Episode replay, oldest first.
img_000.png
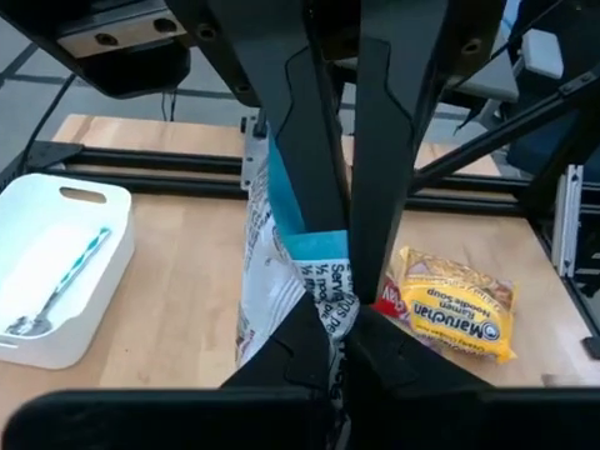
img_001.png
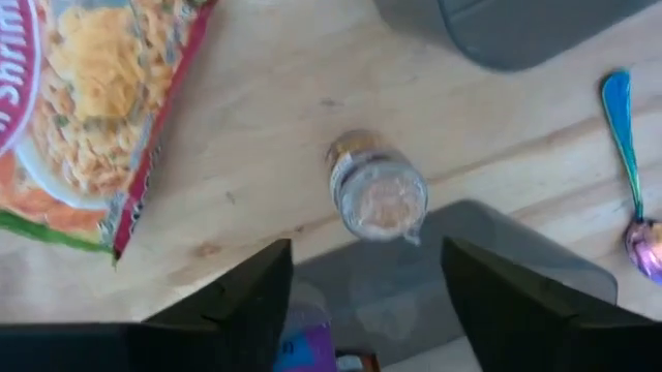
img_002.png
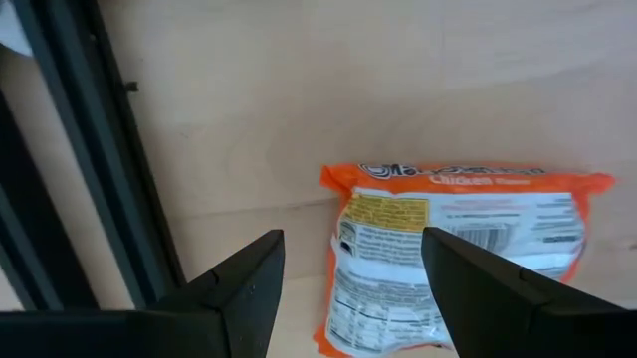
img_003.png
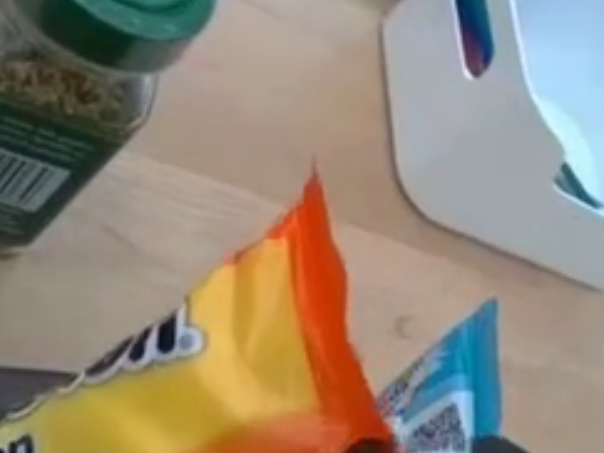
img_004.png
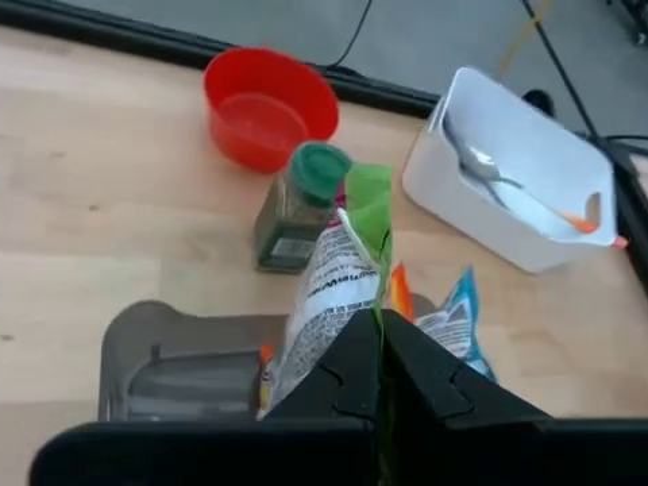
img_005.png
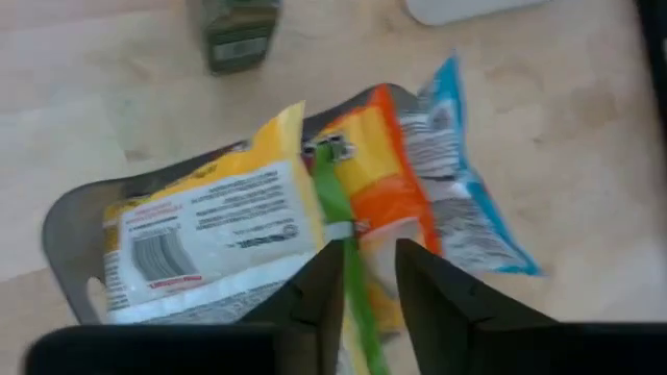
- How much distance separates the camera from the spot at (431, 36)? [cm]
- ~29.1 cm
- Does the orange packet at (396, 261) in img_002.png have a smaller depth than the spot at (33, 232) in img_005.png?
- yes
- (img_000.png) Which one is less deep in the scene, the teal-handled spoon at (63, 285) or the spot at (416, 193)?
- the teal-handled spoon at (63, 285)
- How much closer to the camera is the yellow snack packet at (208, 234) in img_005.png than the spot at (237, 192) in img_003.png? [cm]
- 18.2 cm
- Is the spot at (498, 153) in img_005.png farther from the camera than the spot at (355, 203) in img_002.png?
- yes
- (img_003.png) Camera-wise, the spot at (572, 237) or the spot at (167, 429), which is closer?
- the spot at (167, 429)
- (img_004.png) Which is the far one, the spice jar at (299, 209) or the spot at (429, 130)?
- the spot at (429, 130)
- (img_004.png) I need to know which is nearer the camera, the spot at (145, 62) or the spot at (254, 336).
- the spot at (254, 336)
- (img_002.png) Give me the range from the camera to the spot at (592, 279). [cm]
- ~18.7 cm
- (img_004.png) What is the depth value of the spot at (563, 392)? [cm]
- ~38.7 cm
